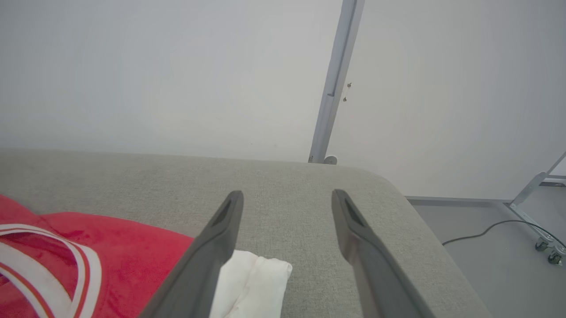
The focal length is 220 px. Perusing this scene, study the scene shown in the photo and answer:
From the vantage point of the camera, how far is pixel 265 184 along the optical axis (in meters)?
0.366

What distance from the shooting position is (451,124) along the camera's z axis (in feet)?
2.249

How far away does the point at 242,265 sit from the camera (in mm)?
208

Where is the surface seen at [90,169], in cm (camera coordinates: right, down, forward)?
(-30.4, 1.6, 33.8)

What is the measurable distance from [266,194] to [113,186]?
8.78 inches

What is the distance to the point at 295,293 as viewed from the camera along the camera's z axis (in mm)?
221

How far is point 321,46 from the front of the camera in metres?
0.485

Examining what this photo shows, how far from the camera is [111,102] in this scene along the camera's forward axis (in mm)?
492

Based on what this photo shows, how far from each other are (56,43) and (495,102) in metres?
1.150

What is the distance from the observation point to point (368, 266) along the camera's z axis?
68 millimetres

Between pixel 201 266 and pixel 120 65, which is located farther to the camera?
pixel 120 65

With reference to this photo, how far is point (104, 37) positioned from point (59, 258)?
43.8 cm

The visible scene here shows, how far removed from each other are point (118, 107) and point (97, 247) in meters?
0.417

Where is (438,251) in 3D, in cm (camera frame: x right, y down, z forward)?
(22.6, 13.3, 30.8)

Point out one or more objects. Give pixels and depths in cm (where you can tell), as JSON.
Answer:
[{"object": "grey pole", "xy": [336, 79], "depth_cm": 56.2}, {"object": "black cable", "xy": [487, 230]}]

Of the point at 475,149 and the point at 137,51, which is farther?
the point at 475,149

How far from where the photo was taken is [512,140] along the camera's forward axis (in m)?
0.748

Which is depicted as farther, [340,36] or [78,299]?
[340,36]
